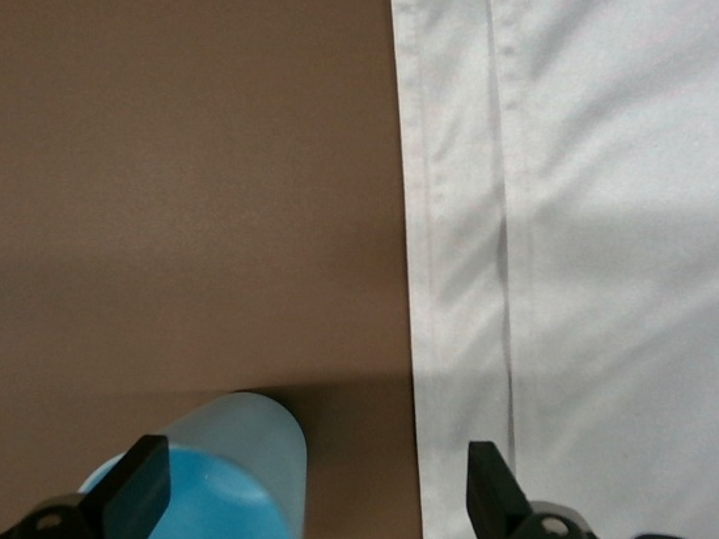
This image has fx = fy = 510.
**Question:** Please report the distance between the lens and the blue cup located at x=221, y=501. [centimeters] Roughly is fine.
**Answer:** In camera coordinates, the blue cup located at x=221, y=501 has a depth of 22 centimeters.

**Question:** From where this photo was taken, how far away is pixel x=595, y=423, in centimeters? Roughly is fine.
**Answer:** The z-distance from the camera to pixel x=595, y=423 is 23 centimeters.

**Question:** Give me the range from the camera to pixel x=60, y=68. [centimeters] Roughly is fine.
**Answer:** In this image, the depth of pixel x=60, y=68 is roughly 23 centimeters.

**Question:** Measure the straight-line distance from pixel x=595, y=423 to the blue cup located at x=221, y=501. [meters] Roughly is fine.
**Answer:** The Euclidean distance from pixel x=595, y=423 to the blue cup located at x=221, y=501 measures 0.17 meters.

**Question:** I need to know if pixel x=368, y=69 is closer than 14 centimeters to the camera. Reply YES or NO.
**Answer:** NO

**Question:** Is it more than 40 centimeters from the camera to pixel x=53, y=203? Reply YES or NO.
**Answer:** NO

